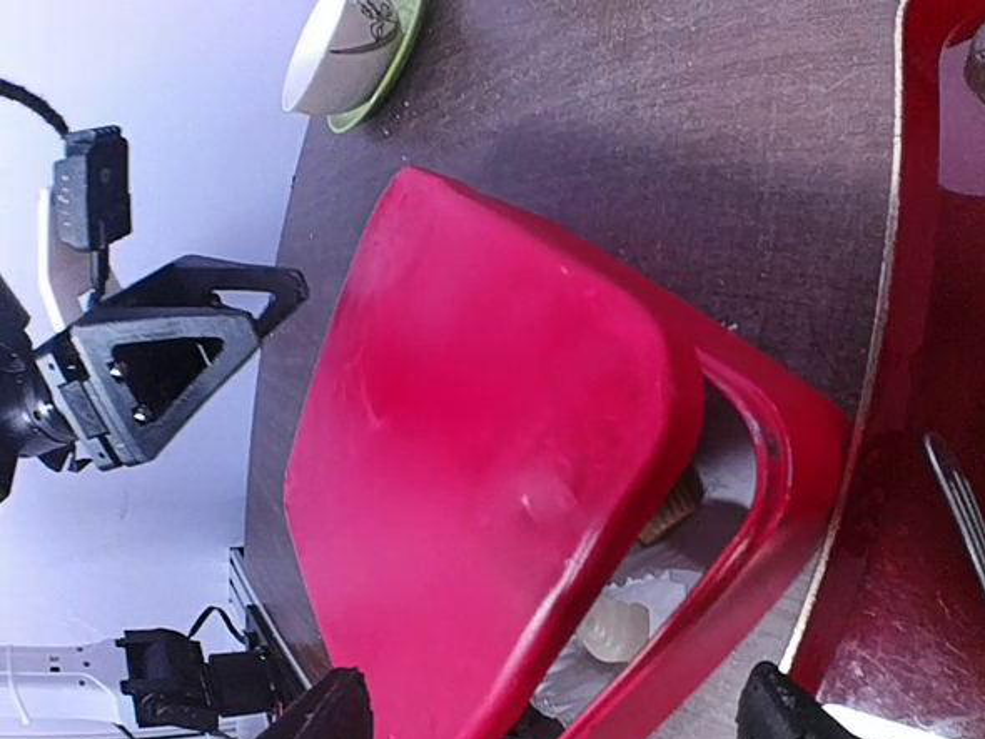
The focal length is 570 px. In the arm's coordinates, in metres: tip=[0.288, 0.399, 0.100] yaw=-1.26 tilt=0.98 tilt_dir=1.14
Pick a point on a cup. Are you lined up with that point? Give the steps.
Cup: pixel (351, 37)
Going straight down, the gripper lands at: (674, 656)
Error right in the image: about -0.199 m
Error up in the image: about 0.328 m
Image right, in the arm's axes = (cos(yaw), sin(yaw)) = (cos(-1.26), sin(-1.26)) = (0.306, -0.952)
Image up, in the arm's axes = (-sin(yaw), cos(yaw)) = (0.952, 0.306)
Move = error right * image right + error up * image up = -0.199 * (0.306, -0.952) + 0.328 * (0.952, 0.306) = (0.251, 0.290) m
Target = tip + move = (0.288, 0.399) + (0.251, 0.290) = (0.539, 0.689) m
Distance to move = sqrt(0.251^2 + 0.290^2) = 0.384 m
Lined up (within 0.02 m)? 0.384 >= 0.02, so no
